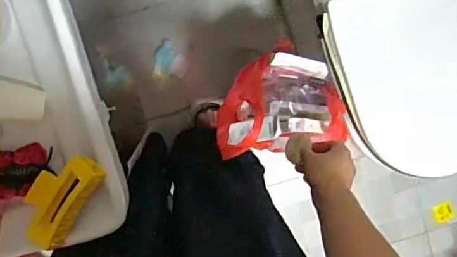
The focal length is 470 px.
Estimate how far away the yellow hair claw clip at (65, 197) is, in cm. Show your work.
Endpoints: (86, 156), (32, 242)
True size ≈ 11.1 cm
Apparent size = sqrt((86 - 32)^2 + (242 - 156)^2) = 102 px
Depth = focal length * true size / apparent size = 470 * 11.1 / 102 = 51.1 cm
